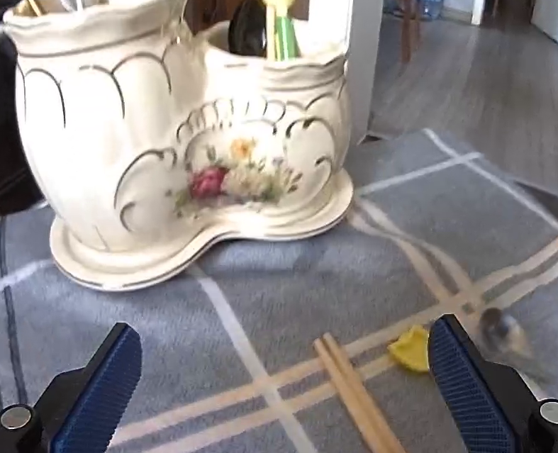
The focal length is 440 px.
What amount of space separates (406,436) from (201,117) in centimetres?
16.8

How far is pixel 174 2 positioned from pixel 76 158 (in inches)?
2.90

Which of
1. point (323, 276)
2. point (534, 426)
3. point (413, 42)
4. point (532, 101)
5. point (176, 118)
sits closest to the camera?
point (534, 426)

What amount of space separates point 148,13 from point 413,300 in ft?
0.637

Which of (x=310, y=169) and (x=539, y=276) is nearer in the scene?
(x=310, y=169)

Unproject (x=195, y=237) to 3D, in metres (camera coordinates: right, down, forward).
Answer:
(-0.045, 0.006, 0.231)

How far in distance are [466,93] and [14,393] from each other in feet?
6.509

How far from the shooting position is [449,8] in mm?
2972

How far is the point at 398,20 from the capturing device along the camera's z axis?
268.4cm

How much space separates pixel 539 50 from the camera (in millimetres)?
2619

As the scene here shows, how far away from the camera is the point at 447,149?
361mm

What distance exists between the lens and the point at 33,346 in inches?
7.77

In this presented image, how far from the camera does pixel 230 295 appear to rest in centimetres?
22.7

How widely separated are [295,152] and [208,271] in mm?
83

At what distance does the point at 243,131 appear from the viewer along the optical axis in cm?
19.6

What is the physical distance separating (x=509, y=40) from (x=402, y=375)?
3298mm

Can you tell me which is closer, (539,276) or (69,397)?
(69,397)

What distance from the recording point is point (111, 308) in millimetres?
218

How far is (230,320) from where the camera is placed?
0.714ft

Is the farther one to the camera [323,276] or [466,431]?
[323,276]

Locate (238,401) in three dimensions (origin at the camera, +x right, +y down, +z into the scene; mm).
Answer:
(-18, 80, 187)

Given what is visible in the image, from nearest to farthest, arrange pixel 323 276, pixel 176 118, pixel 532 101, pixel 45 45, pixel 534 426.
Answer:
1. pixel 534 426
2. pixel 45 45
3. pixel 176 118
4. pixel 323 276
5. pixel 532 101

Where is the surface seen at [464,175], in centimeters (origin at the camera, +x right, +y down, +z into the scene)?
(15.0, -4.0, 32.8)
